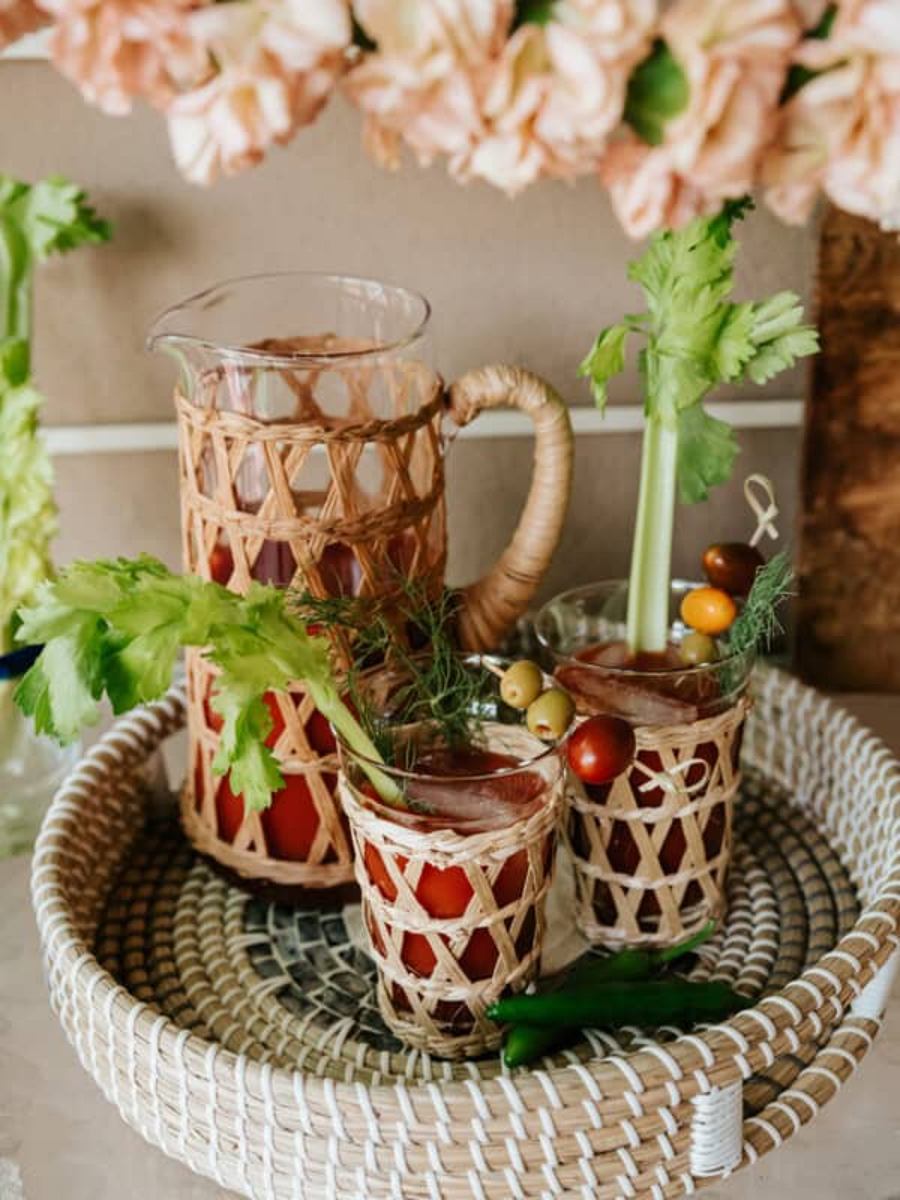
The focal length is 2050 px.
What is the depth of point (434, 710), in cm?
71.3
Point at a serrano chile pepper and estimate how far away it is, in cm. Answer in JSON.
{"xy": [623, 1004], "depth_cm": 69.6}
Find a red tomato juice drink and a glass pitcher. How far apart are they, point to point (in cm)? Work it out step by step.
Red tomato juice drink: at (665, 779), depth ≈ 71.3 cm
Glass pitcher: at (329, 498), depth ≈ 71.6 cm
Offset in the image plane ≈ 15.2 cm
Depth offset = 71.6 - 71.3 = 0.3 cm
Total distance = √(offset in the image plane² + depth offset²) = √(15.2² + 0.3²) = 15.2 cm
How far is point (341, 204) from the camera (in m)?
0.843
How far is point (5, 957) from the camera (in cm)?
77.7
